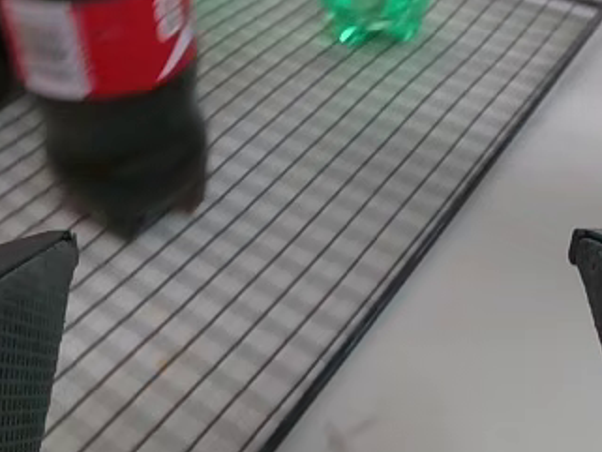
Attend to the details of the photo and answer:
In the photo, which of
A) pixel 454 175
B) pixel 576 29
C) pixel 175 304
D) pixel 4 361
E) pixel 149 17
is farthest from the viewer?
pixel 576 29

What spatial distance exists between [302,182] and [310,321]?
69mm

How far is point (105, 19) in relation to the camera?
211mm

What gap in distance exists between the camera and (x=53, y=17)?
0.208 m

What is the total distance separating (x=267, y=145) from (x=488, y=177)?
0.090 meters

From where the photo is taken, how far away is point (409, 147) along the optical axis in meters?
0.308

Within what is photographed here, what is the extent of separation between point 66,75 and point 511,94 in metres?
0.200

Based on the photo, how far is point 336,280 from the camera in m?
0.258

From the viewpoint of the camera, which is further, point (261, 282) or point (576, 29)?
point (576, 29)

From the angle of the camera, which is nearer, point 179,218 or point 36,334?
point 36,334

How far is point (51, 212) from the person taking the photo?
0.930 feet

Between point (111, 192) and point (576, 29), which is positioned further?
point (576, 29)

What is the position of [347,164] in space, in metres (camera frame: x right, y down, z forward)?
(0.019, -0.025, 0.302)

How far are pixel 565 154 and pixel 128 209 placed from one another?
174mm

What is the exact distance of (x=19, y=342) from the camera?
0.264 ft

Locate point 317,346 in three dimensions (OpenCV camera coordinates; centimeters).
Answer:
(0.5, 3.8, 23.9)

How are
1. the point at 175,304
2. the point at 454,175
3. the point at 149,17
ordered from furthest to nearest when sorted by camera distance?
1. the point at 454,175
2. the point at 175,304
3. the point at 149,17

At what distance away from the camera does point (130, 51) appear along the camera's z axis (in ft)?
0.720

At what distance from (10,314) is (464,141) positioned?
0.839 ft

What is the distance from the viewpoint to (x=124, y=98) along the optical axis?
22.8cm

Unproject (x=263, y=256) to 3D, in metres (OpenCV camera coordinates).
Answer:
(-0.014, 0.011, 0.267)

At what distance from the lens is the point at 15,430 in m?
0.079

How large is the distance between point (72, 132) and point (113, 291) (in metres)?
0.058
